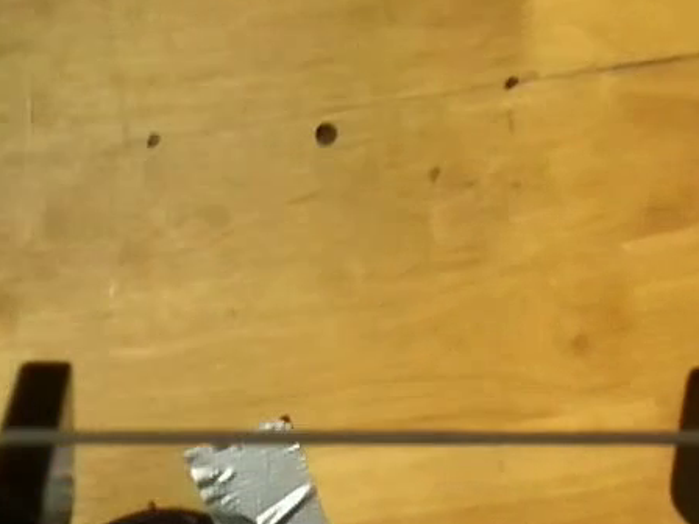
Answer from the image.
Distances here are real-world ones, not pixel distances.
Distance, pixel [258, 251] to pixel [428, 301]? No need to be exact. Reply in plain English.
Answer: Measured point to point, pixel [258, 251] and pixel [428, 301] are 8 centimeters apart.
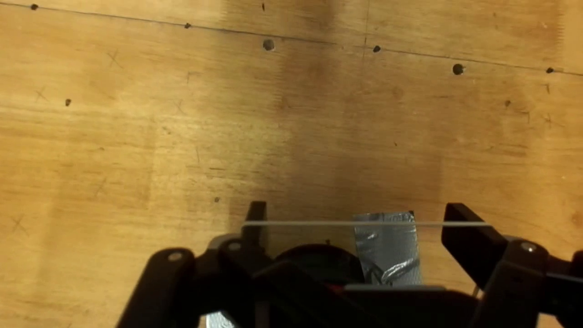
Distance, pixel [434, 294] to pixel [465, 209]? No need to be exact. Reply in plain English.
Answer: Measured point to point, pixel [434, 294] and pixel [465, 209] are 7 centimeters apart.
